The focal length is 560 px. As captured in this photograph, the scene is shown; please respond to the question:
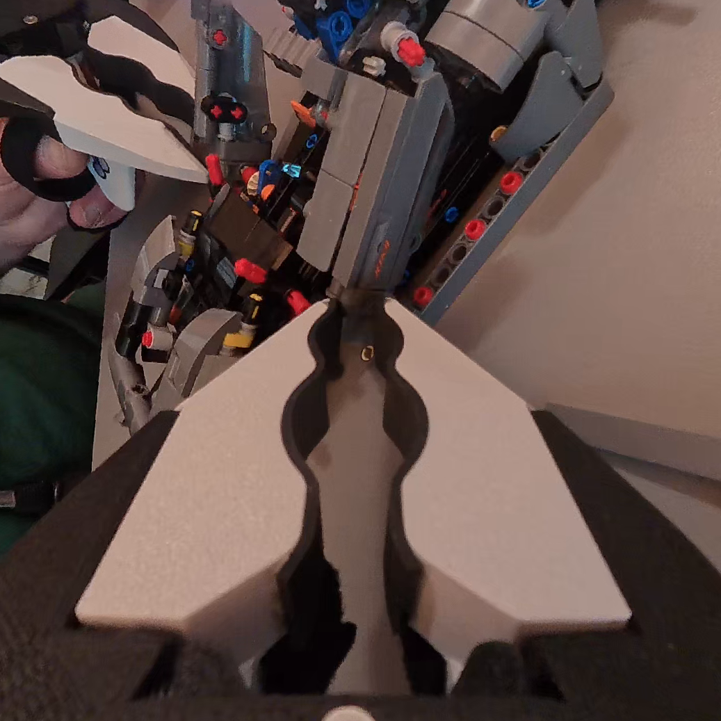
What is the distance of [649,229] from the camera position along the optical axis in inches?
5.40

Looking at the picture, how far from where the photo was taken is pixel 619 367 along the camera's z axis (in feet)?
0.44

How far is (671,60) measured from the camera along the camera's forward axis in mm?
146

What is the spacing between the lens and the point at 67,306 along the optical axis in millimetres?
378

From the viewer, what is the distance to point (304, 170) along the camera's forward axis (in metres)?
0.17

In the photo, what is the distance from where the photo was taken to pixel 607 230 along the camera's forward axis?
14.5 cm

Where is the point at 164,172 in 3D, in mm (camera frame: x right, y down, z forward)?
(-80, -77, 227)

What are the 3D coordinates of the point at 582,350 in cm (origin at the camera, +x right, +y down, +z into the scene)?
(5.5, -0.3, 14.0)

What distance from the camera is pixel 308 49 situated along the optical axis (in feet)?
0.52

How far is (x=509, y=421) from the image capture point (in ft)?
0.30

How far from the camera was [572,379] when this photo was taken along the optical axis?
0.14m

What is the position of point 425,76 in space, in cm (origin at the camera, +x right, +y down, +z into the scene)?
(1.5, -6.5, 12.8)
